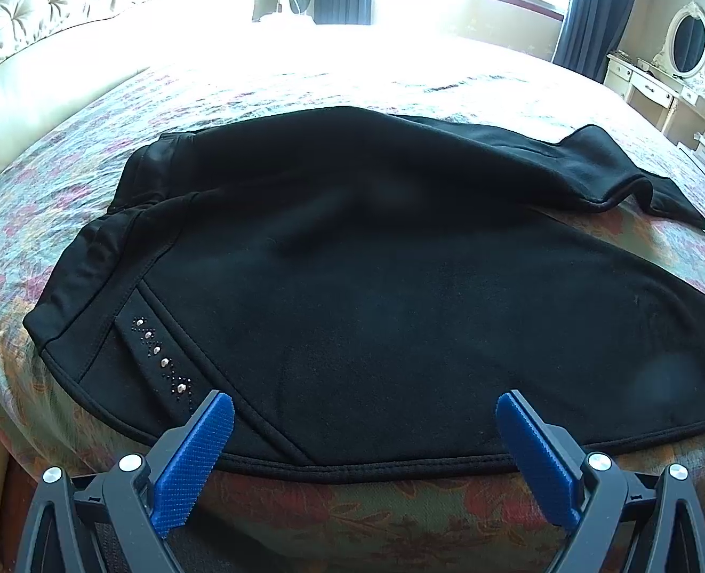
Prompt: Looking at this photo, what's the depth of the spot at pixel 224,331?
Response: I'd say 18.1 centimetres.

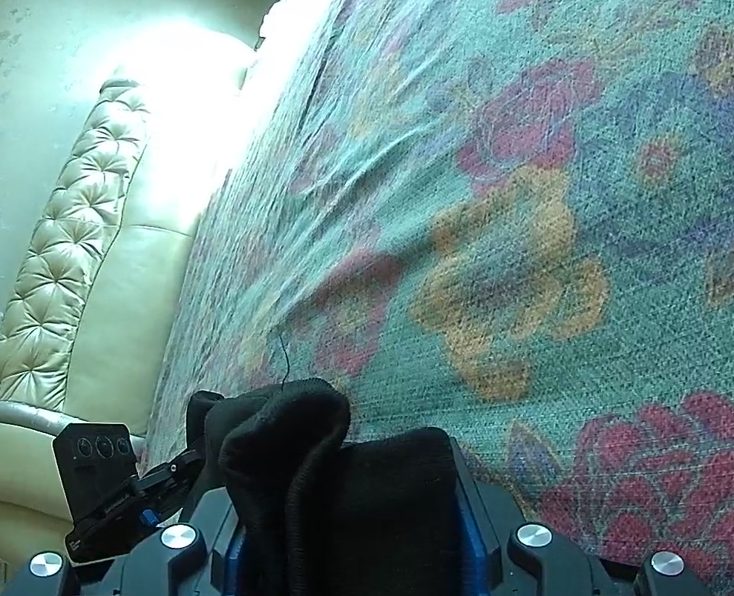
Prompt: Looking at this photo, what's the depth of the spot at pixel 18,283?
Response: I'd say 120.3 centimetres.

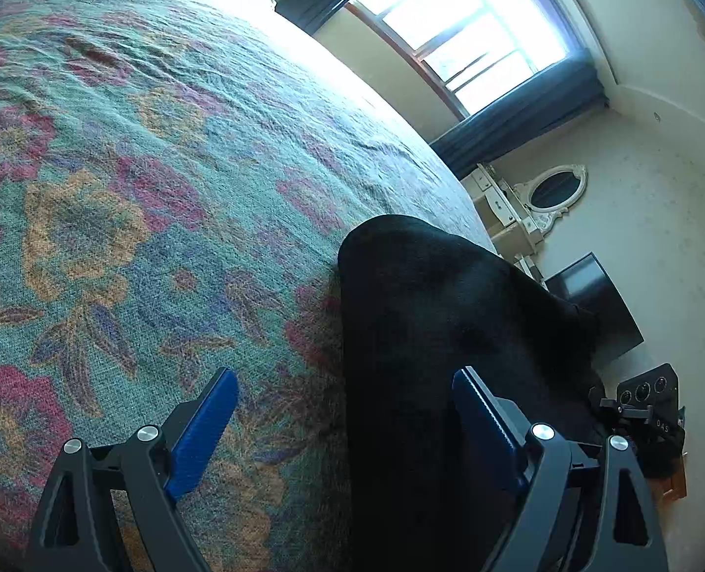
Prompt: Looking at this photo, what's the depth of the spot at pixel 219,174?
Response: I'd say 19.2 centimetres.

